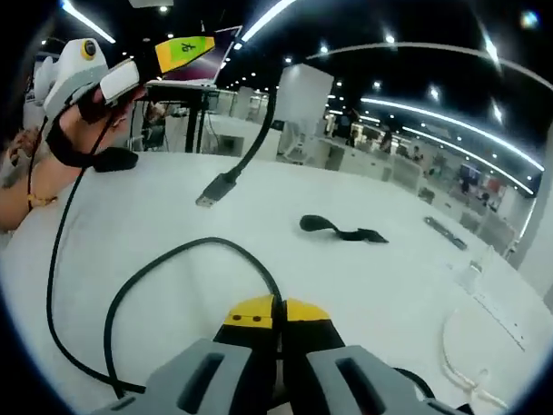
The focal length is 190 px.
the desk at [365, 278] vs the spot at [201, 82] nearer	desk at [365, 278]
depth reading for the spot at [183, 312] (cm)	9.5
the spot at [430, 251] distance from the desk at [365, 278] (cm)	19.0
which nearer the spot at [195, 306] or the spot at [302, 246]	spot at [195, 306]
